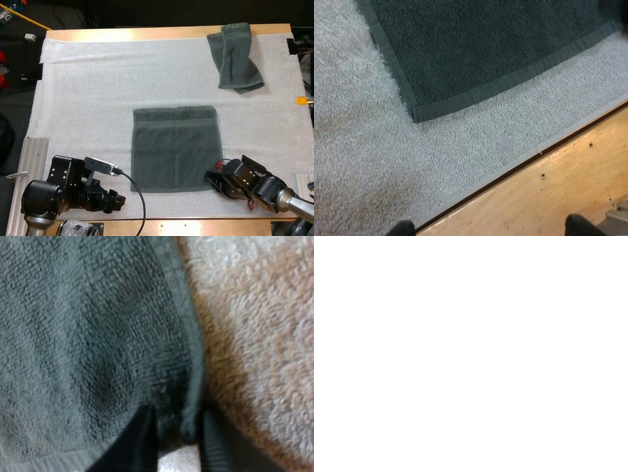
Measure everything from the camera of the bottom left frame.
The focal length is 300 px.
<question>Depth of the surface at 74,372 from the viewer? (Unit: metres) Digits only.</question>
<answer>0.139</answer>
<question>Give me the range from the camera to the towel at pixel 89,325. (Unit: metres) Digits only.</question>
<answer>0.130</answer>
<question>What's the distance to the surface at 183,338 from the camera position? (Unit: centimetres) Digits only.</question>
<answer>11.1</answer>
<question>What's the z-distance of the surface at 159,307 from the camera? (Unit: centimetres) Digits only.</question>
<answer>11.4</answer>
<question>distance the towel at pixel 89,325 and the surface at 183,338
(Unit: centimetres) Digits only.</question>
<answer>4.4</answer>
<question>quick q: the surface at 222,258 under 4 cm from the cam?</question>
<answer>No.</answer>
